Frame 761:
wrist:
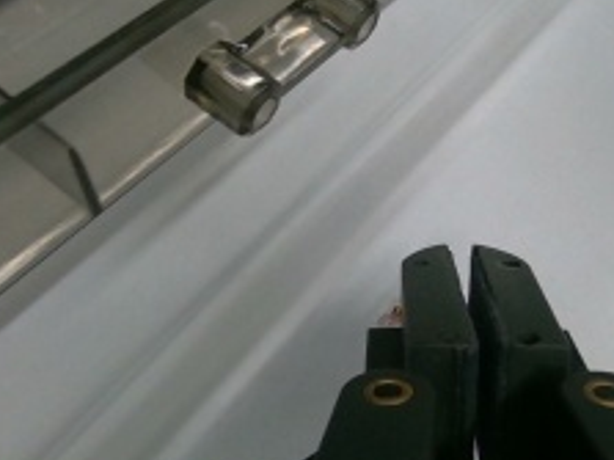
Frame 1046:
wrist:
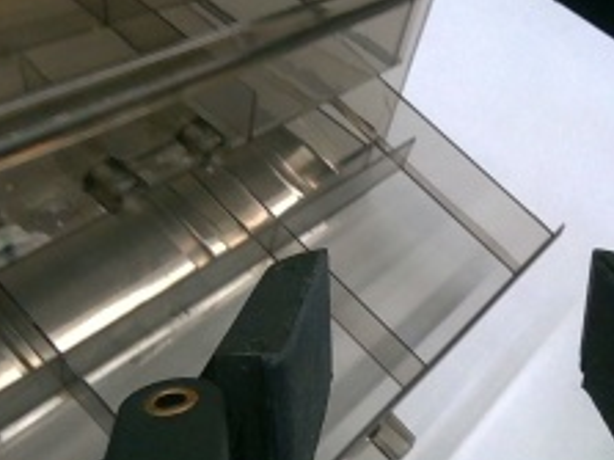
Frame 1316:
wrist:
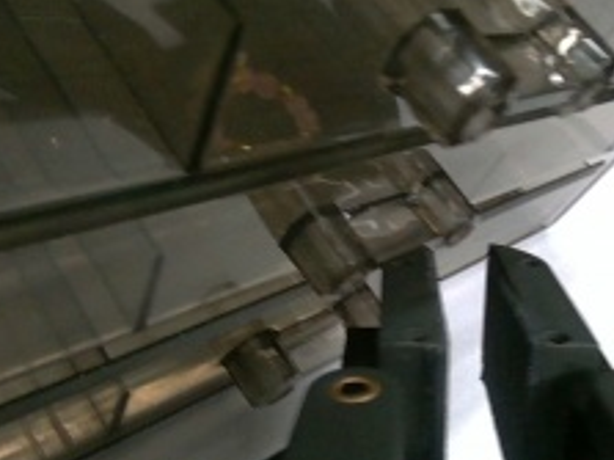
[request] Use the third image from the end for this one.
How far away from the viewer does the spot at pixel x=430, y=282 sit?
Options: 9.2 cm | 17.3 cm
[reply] 9.2 cm
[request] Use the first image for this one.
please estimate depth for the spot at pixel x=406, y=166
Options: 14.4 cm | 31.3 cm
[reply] 14.4 cm
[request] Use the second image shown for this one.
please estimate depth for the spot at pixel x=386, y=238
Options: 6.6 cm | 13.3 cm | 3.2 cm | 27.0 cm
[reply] 27.0 cm
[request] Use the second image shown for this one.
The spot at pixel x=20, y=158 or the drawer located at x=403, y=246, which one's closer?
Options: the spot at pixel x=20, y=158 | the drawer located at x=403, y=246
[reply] the spot at pixel x=20, y=158
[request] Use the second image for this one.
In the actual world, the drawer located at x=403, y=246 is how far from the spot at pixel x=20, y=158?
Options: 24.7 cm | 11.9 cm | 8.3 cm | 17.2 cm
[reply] 17.2 cm
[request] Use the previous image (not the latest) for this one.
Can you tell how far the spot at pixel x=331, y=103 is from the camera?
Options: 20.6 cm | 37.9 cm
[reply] 20.6 cm
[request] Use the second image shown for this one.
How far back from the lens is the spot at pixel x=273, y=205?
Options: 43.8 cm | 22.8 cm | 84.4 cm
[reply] 22.8 cm
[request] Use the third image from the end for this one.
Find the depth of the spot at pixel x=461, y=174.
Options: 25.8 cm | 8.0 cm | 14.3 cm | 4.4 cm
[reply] 14.3 cm
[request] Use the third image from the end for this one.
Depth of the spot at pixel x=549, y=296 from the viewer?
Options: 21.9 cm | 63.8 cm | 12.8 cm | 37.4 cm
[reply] 12.8 cm
